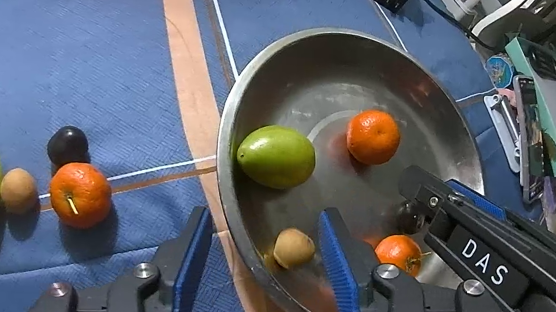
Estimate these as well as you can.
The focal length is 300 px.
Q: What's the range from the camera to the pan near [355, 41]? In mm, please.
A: 230 millimetres, roughly.
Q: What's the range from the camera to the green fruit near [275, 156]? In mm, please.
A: 160 millimetres, roughly.
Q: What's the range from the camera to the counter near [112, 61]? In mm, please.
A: 193 millimetres, roughly.
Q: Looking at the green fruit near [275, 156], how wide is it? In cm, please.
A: My estimate is 4.5 centimetres.
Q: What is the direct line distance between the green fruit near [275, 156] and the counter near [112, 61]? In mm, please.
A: My estimate is 138 millimetres.
